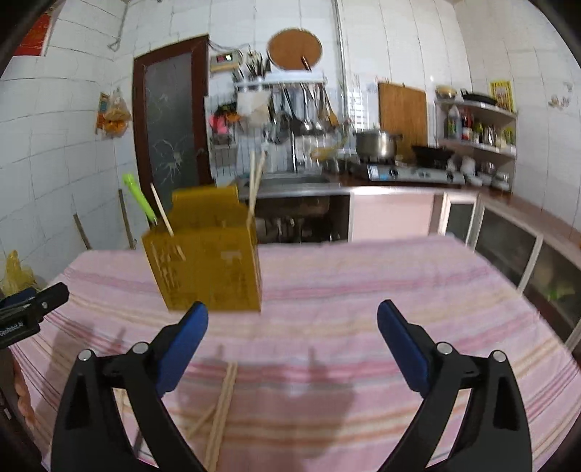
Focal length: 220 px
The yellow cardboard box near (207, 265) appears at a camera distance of 27.1 centimetres.
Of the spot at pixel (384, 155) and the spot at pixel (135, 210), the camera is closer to the spot at pixel (384, 155).
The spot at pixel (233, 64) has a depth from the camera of 112.3 centimetres.
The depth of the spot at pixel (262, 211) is 111.0 centimetres.
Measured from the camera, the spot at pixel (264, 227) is 142.5 centimetres away.
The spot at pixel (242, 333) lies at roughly 26.9 centimetres from the camera.
